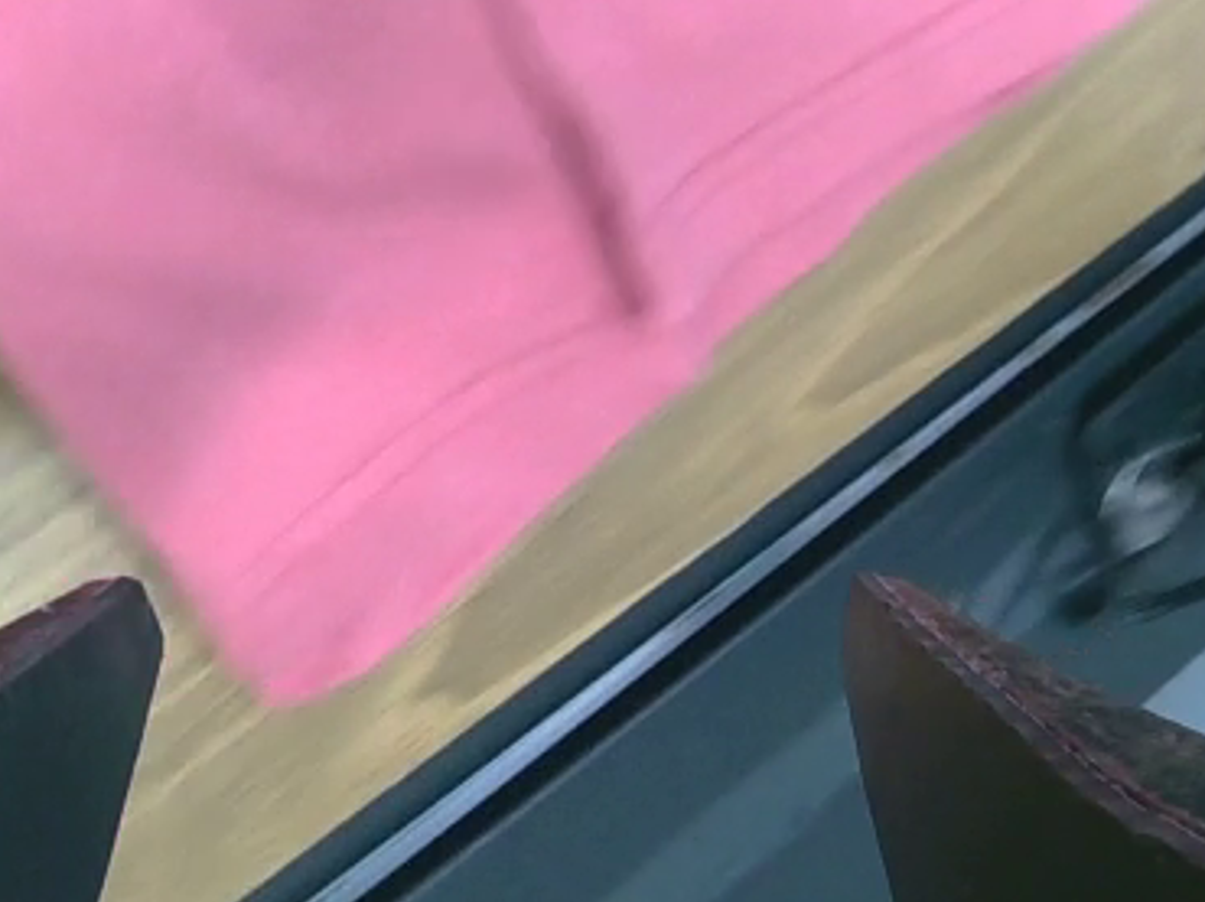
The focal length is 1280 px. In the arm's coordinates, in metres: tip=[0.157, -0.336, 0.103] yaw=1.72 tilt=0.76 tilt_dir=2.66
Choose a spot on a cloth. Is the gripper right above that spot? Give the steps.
Cloth: at (353, 56)
Going straight down, the gripper lands at: (267, 427)
Error right in the image: about 0.019 m
Error up in the image: about 0.062 m
Image right, in the arm's axes = (cos(yaw), sin(yaw)) = (cos(1.72), sin(1.72)) = (-0.149, 0.989)
Image up, in the arm's axes = (-sin(yaw), cos(yaw)) = (-0.989, -0.149)
Move = error right * image right + error up * image up = 0.019 * (-0.149, 0.989) + 0.062 * (-0.989, -0.149) = (-0.064, 0.010) m
Goal = tip + move = (0.157, -0.336) + (-0.064, 0.010) = (0.093, -0.326) m
Distance to move = sqrt((-0.064)^2 + 0.010^2) = 0.065 m
Lined up (within 0.02 m)? 0.065 >= 0.02, so no
